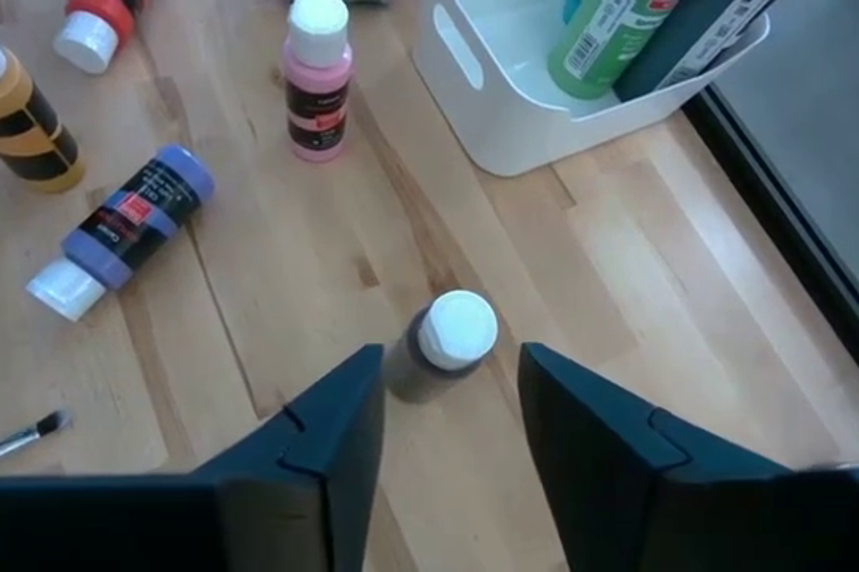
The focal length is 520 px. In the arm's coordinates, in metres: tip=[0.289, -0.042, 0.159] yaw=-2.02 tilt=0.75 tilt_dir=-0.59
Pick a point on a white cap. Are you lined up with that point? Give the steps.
White cap: at (446, 340)
Going straight down, the gripper lands at: (390, 440)
Offset right in the image: about 0.011 m
Offset up in the image: about 0.026 m
Image right, in the arm's axes = (cos(yaw), sin(yaw)) = (cos(-2.02), sin(-2.02)) = (-0.434, -0.901)
Image up, in the arm's axes = (-sin(yaw), cos(yaw)) = (0.901, -0.434)
Move = offset right * image right + offset up * image up = 0.011 * (-0.434, -0.901) + 0.026 * (0.901, -0.434) = (0.019, -0.021) m
New position = tip + move = (0.289, -0.042) + (0.019, -0.021) = (0.308, -0.063) m
Length of the move = sqrt(0.019^2 + (-0.021)^2) = 0.028 m
Lined up (within 0.02 m)? 0.028 >= 0.02, so no
